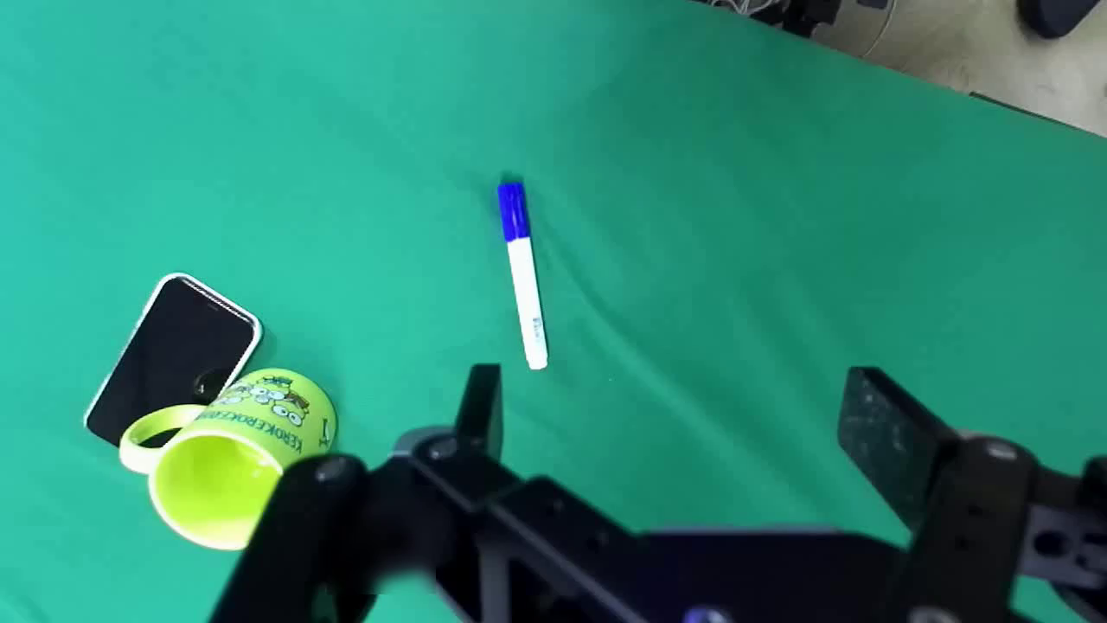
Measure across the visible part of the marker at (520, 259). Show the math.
Actual span ≈ 13.3 cm
Opposite edges: (509, 184), (536, 368)
Apparent span = sqrt((536 - 509)^2 + (368 - 184)^2) = 186 px
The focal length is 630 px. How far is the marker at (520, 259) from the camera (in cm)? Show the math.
Depth = focal length * actual span / apparent span = 630 * 13.3 / 186 = 45.0 cm
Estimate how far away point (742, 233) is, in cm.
44.1
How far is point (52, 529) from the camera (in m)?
0.51
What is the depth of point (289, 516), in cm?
9.6
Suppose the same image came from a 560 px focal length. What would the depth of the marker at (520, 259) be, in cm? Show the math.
Depth = focal length * actual span / apparent span = 560 * 13.3 / 186 = 40.0 cm
